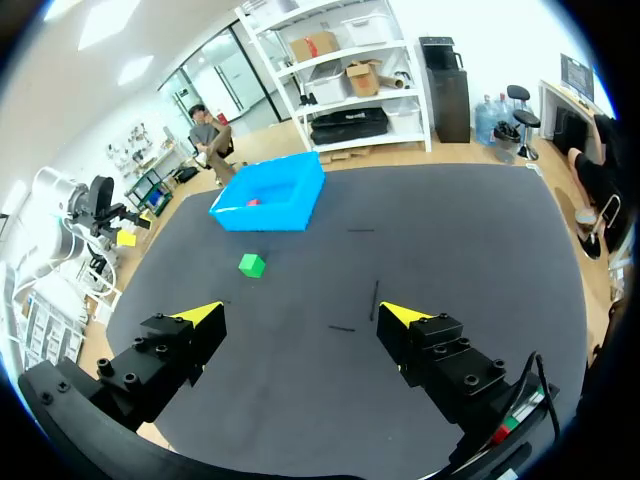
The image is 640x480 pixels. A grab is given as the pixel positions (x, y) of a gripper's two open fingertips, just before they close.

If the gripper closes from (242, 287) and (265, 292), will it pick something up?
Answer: No

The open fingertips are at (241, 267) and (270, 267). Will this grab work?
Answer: Yes

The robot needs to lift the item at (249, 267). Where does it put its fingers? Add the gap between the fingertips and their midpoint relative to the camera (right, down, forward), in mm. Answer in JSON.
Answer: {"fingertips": [[253, 282], [267, 256]], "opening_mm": 57, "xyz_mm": [-84, 64, 362]}

